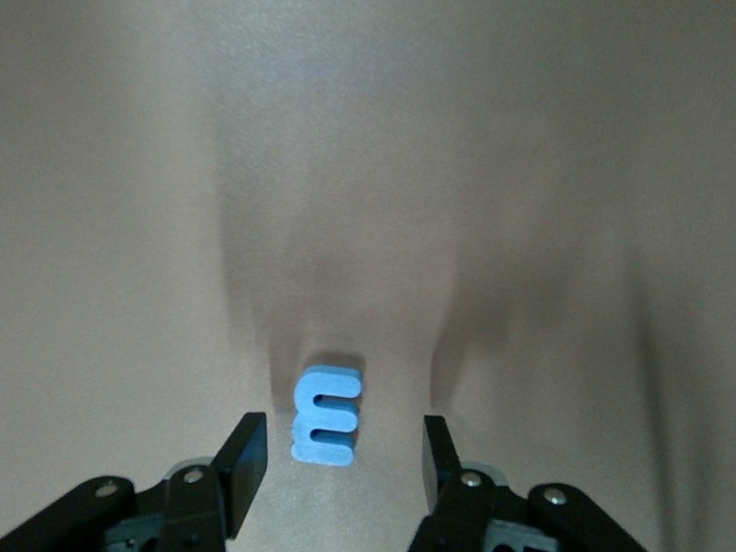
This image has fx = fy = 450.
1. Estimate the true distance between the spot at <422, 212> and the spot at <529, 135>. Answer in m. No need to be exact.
0.04 m
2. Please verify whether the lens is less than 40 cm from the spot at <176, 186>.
yes
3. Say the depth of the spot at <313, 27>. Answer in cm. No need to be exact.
15 cm
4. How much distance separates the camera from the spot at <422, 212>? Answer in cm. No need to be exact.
15 cm
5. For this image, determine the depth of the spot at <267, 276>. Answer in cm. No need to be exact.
16 cm
